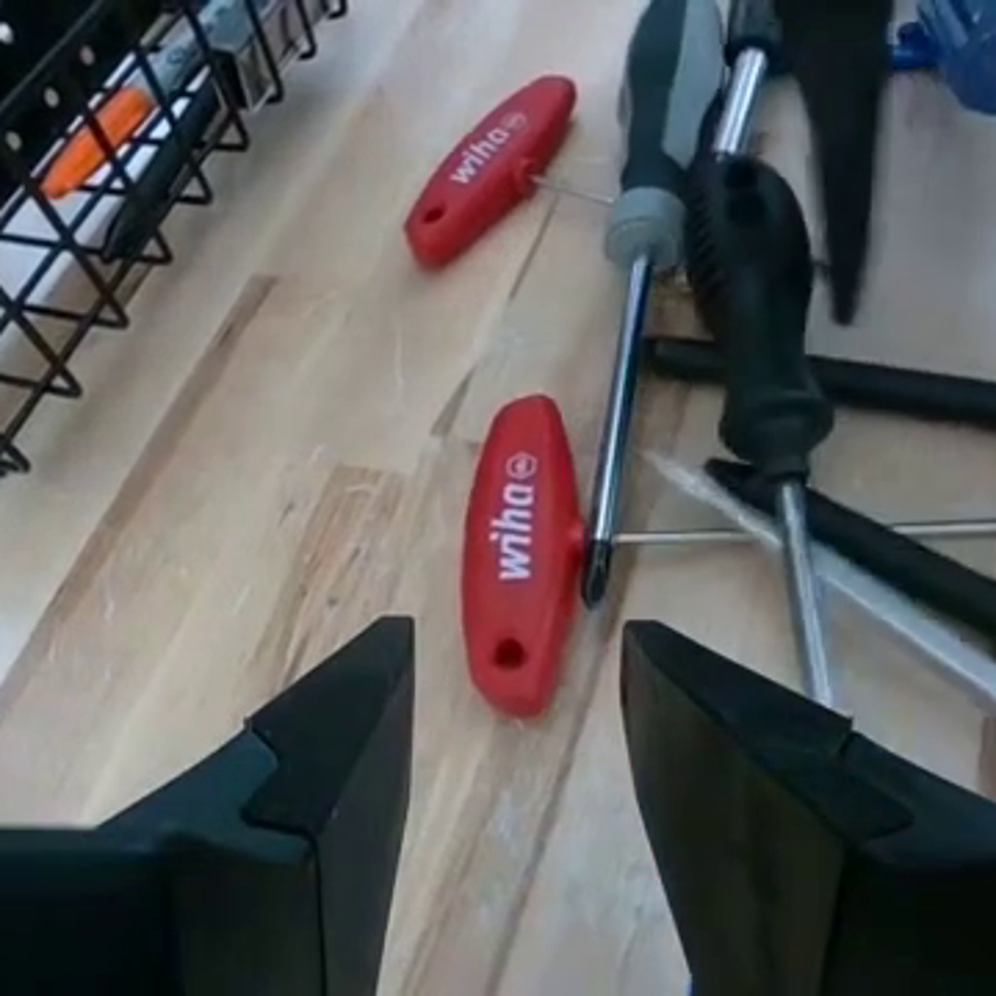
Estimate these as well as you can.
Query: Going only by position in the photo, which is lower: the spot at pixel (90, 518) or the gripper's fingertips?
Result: the gripper's fingertips
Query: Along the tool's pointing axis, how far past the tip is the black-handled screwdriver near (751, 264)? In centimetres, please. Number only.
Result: 11.2
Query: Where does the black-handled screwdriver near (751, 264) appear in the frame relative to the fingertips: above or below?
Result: above
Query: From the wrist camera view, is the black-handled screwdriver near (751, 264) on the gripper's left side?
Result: no
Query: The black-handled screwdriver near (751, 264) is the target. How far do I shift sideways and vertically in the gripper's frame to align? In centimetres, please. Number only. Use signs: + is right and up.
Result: (6.0, 3.8)
